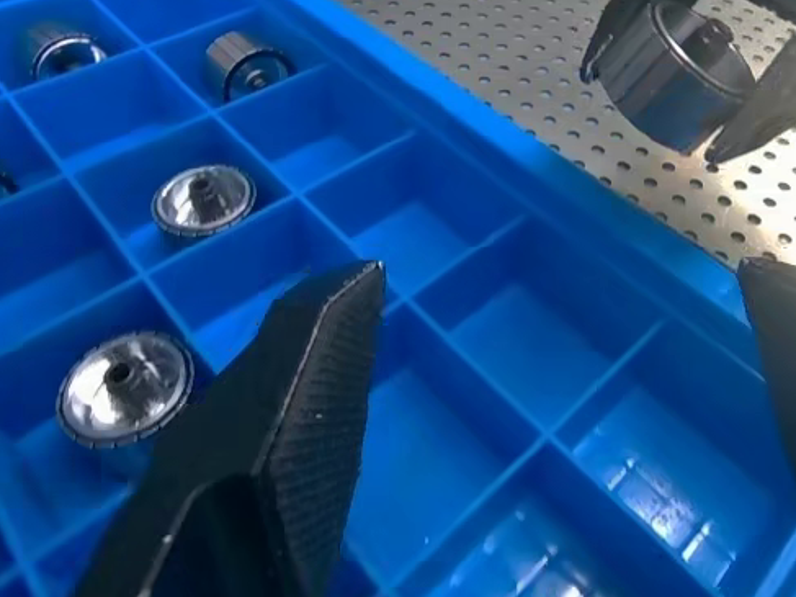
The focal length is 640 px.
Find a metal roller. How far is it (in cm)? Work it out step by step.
Position in the image: (244, 66)
Edges: (209, 79), (272, 47)
Span in pixels = sqrt((272 - 209)**2 + (79 - 47)**2) = 71 px
Physical span ~ 2.9 cm
Depth = focal length * physical span / span in pixels = 640 * 2.9 / 71 = 26.1 cm
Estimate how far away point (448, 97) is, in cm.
22.1
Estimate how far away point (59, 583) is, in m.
0.135
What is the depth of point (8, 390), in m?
0.169
